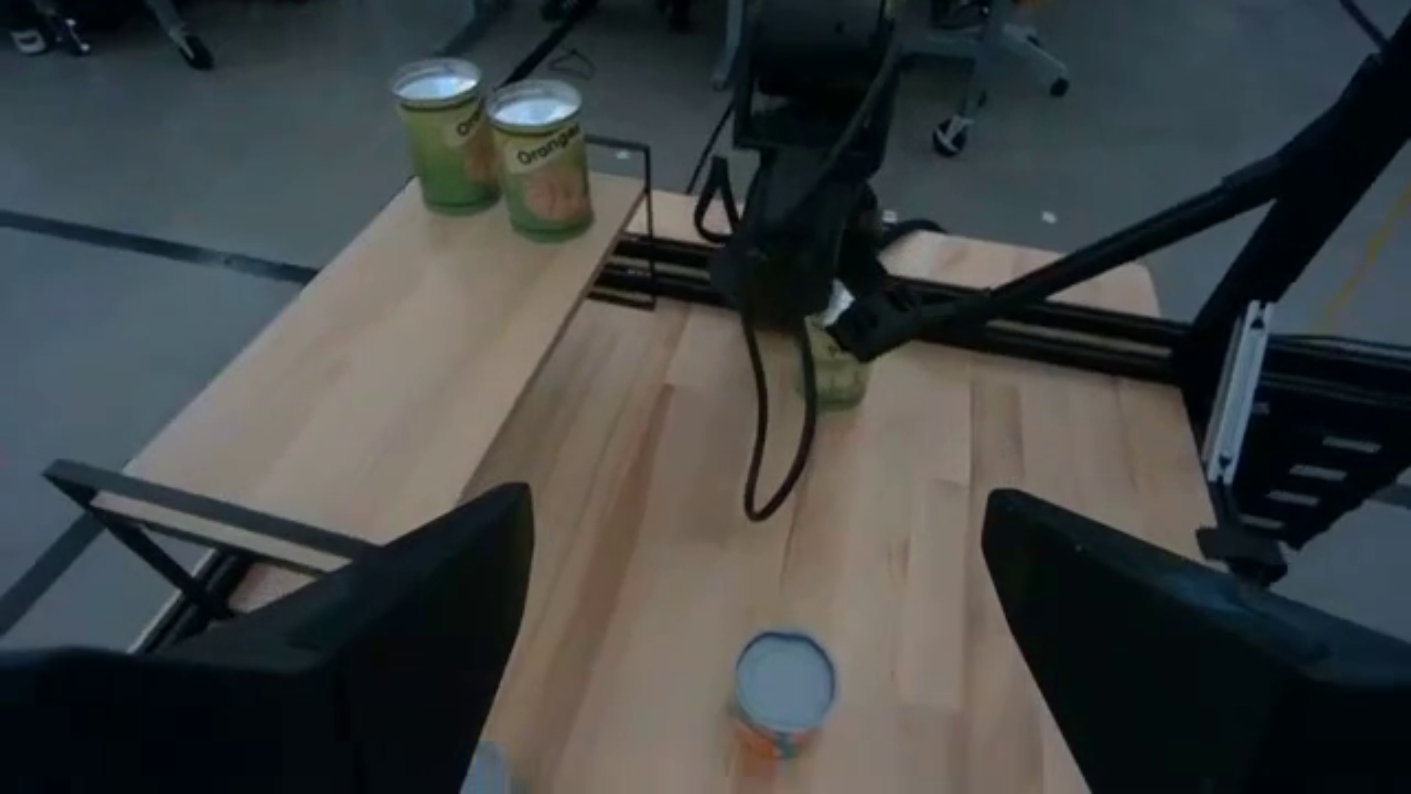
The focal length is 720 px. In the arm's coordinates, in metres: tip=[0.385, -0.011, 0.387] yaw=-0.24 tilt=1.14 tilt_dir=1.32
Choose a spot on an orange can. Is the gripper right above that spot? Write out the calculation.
Orange can: at (783, 695)
Going straight down, the gripper lands: below the picture
Gap right in the picture ~ 0.044 m
Gap up in the picture ~ 0.118 m
Picture right, in the arm's axes = (cos(yaw), sin(yaw)) = (cos(-0.24), sin(-0.24)) = (0.971, -0.238)
Picture up, in the arm's axes = (-sin(yaw), cos(yaw)) = (0.238, 0.971)
Move = gap right * picture right + gap up * picture up = 0.044 * (0.971, -0.238) + 0.118 * (0.238, 0.971) = (0.071, 0.104) m
Target = tip + move = (0.385, -0.011) + (0.071, 0.104) = (0.456, 0.093) m
Distance to move = sqrt(0.071**2 + 0.104**2) = 0.126 m
Lined up (within 0.02 m)? 0.126 >= 0.02, so no
